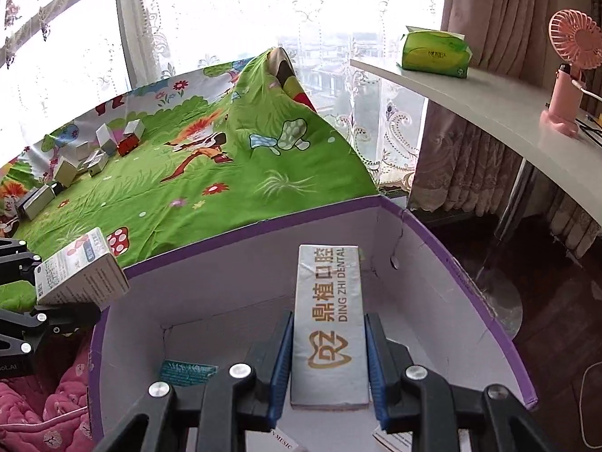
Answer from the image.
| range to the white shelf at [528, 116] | 277 mm. |
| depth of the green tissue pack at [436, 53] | 390 mm. |
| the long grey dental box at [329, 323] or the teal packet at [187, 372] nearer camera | The long grey dental box. |
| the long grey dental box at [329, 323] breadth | 28 mm. |
